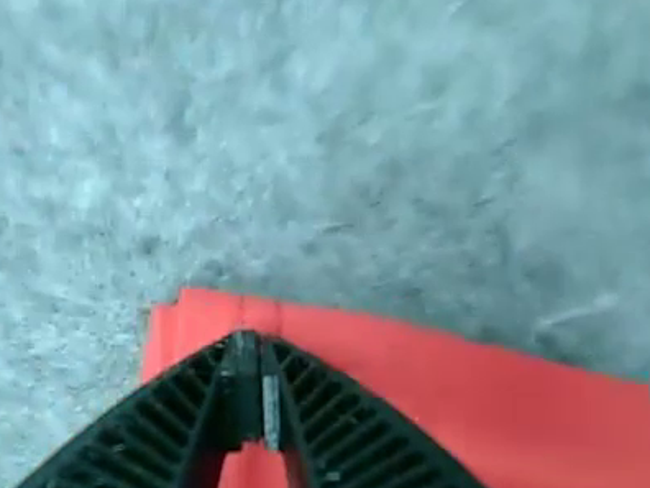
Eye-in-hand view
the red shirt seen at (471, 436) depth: 14 cm.
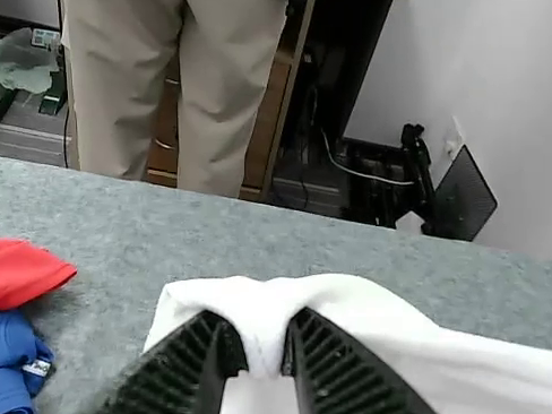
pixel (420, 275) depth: 60 cm.
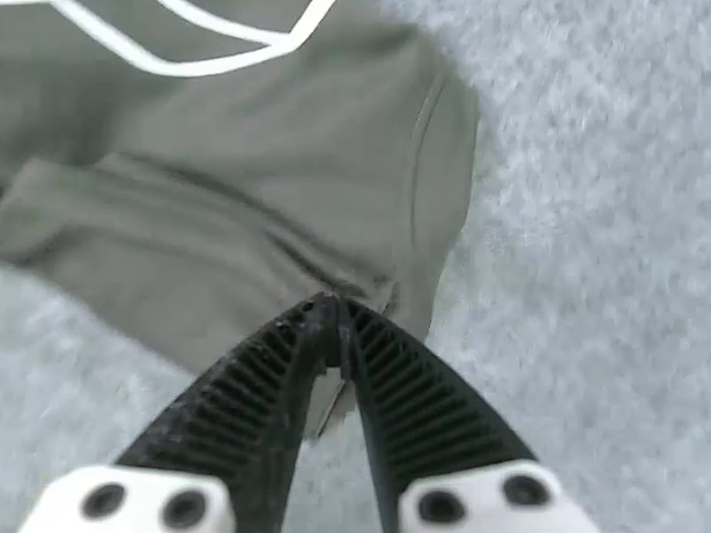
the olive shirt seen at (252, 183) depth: 19 cm.
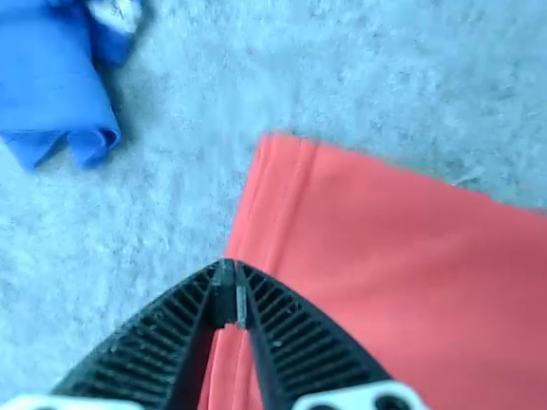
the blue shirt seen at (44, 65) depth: 18 cm.
